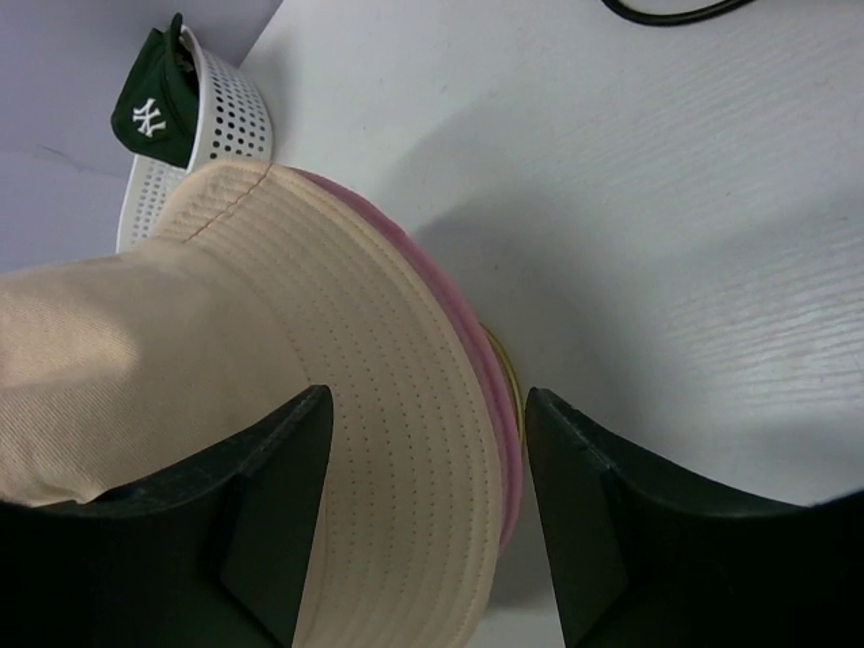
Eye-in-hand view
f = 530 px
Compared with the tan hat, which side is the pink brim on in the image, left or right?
Right.
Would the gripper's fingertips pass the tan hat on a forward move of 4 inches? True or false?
True.
